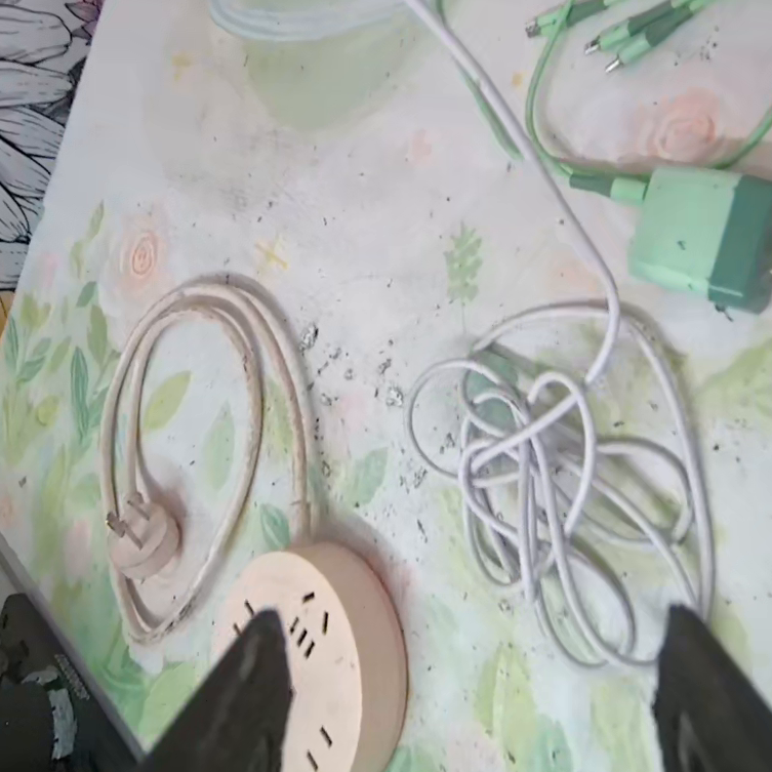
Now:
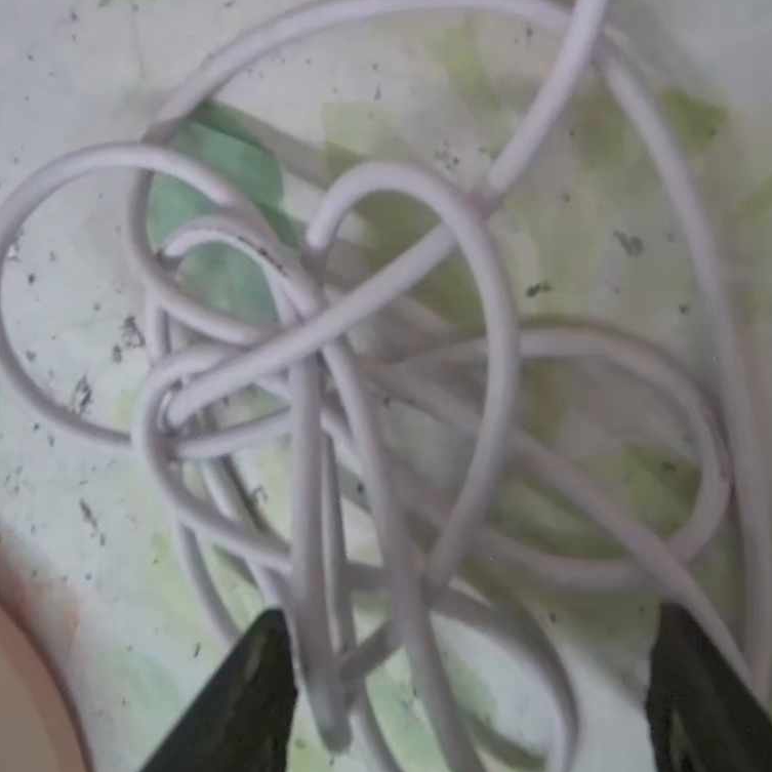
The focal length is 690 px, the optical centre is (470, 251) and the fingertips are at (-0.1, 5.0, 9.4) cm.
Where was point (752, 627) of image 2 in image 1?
[705, 576]
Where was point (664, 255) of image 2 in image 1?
[666, 411]
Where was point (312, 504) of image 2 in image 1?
[526, 509]
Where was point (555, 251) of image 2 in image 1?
[625, 407]
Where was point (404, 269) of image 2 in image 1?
[558, 410]
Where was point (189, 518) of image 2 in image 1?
[479, 512]
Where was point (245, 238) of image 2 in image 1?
[506, 396]
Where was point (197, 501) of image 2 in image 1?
[481, 506]
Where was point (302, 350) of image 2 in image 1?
[524, 438]
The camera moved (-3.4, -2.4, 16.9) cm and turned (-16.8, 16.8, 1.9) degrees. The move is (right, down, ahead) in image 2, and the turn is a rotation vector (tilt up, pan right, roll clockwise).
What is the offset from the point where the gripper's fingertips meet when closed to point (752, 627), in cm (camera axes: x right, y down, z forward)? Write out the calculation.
Match in image 1: (705, 576)
Lens distortion: small
Corrected for the turn = (705, 576) rotated by (16.8, -16.8, -1.9) degrees = (489, 338)
Disparity in y = 338 − 627 = -289 px
Pixels from centre = 338 − 251 = 87 px
Depth = (focal length × move down − pixels from centre × move ahead) / disparity = (690 × (-2.4) − 87 × 16.9) / (-289) = (-1656 − 1470.3) / (-289) = -3126.3 / (-289) = 10.8 cm
Right of the camera ≈ 4.4 cm
Down from the camera ≈ 5.5 cm
From the fingertips = (right, down, depth) − fingertips = (4.4, 5.5, 10.8) − (-0.1, 5.0, 9.4) = (4.5, 0.5, 1.4) cm
Between the fingers? maybe
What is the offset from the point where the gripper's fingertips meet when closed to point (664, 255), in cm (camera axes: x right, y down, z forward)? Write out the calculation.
Match in image 1: (666, 411)
Lens distortion: small
Corrected for the turn = (666, 411) rotated by (16.8, -16.8, -1.9) degrees = (457, 199)
Disparity in x = 457 − 664 = -207 px
Pixels from centre = 457 − 470 = -13 px
Depth = (focal length × move right − pixels from centre × move ahead) / disparity = (690 × (-3.4) − (-13) × 16.9) / (-207) = (-2346 − (-219.7)) / (-207) = -2126.3 / (-207) = 10.3 cm
Right of the camera = (x − centre x) × depth / focal length = (664 − 470) × 10.3 / 690 = 2.9 cm
Down from the camera = (y − centre y) × depth / focal length = (255 − 251) × 10.3 / 690 = 0.1 cm
From the fingertips = (right, down, depth) − fingertips = (2.9, 0.1, 10.3) − (-0.1, 5.0, 9.4) = (3.0, -4.9, 0.9) cm
Between the fingers? no
